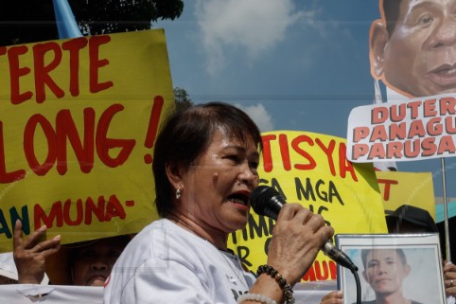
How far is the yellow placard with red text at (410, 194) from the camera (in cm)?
360.5
